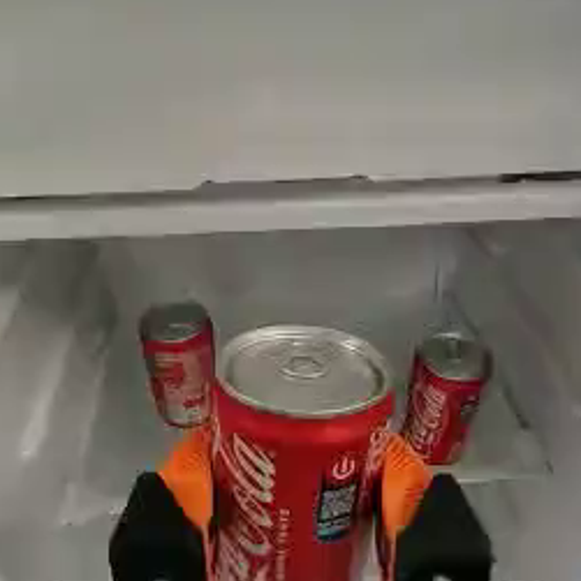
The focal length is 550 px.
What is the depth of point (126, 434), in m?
0.501
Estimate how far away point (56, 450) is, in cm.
42.5
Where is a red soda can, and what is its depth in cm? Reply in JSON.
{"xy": [452, 364], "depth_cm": 40.4}
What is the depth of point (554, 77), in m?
0.243
